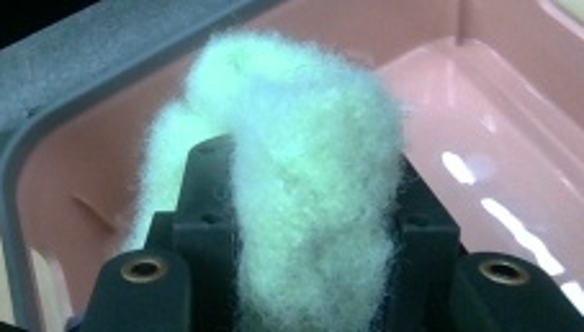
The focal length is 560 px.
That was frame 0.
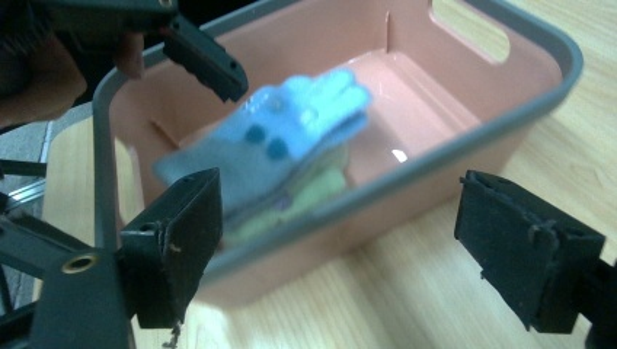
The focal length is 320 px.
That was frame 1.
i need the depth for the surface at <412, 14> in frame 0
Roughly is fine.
roughly 31 centimeters
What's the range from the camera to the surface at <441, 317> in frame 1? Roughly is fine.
roughly 19 centimeters
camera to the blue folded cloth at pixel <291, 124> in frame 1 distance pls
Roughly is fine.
roughly 19 centimeters
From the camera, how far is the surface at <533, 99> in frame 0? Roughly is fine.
roughly 30 centimeters
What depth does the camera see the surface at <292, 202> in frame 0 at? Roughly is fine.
roughly 8 centimeters
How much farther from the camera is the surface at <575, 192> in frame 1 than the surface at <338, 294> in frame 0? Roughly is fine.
13 centimeters
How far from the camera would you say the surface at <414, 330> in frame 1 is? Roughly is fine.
roughly 19 centimeters
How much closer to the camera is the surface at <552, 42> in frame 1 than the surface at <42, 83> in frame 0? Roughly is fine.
95 centimeters
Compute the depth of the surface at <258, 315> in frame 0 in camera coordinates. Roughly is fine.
roughly 8 centimeters
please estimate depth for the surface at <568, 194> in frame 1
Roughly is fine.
roughly 21 centimeters
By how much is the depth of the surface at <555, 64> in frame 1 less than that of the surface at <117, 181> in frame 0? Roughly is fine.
13 centimeters
